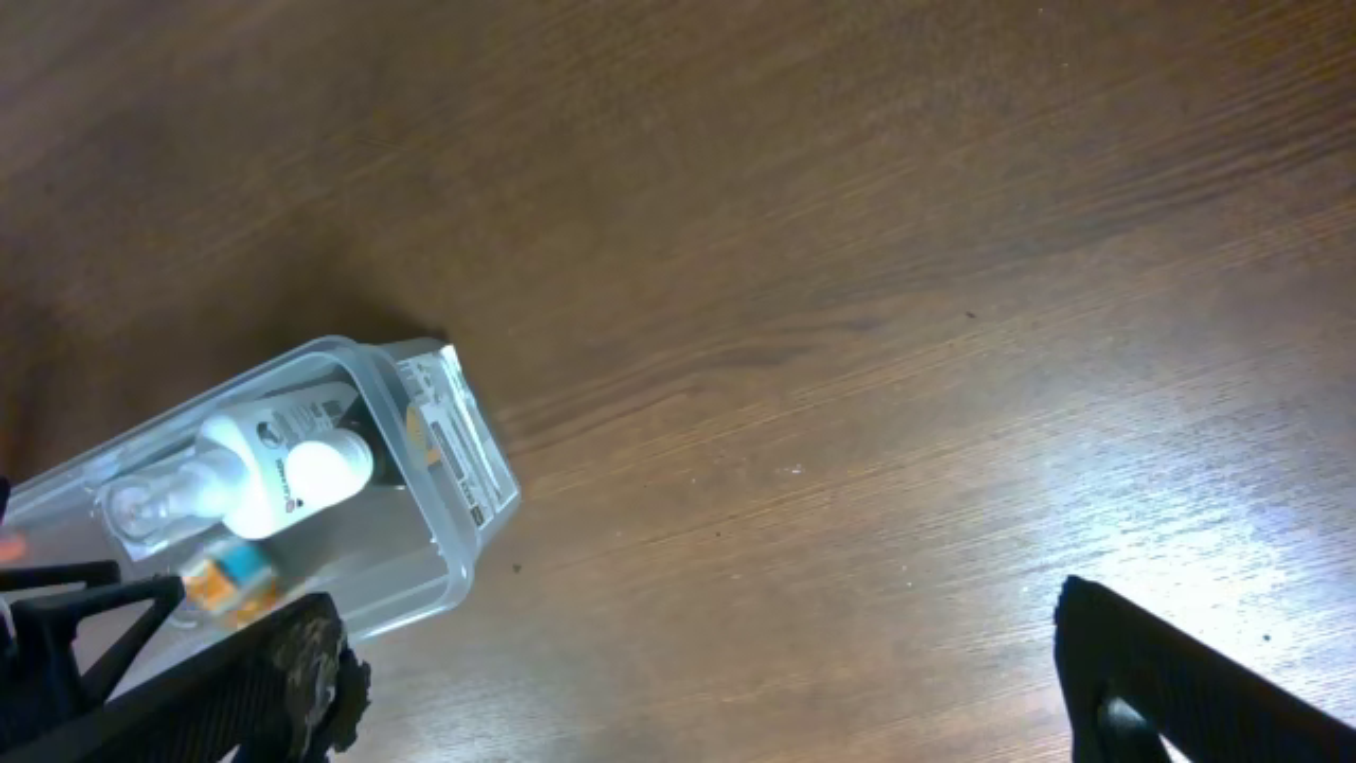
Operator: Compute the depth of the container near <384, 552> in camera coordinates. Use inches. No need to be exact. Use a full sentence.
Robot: The container near <384, 552> lies at roughly 17 inches from the camera.
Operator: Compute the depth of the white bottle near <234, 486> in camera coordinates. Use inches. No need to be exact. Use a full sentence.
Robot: The white bottle near <234, 486> lies at roughly 12 inches from the camera.
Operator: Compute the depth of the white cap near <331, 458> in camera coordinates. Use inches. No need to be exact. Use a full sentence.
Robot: The white cap near <331, 458> lies at roughly 11 inches from the camera.
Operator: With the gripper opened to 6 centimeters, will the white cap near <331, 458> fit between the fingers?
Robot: Yep
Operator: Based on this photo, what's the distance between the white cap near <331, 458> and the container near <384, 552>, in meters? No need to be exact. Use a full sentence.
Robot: Going straight from the white cap near <331, 458> to the container near <384, 552> covers 0.17 meters.
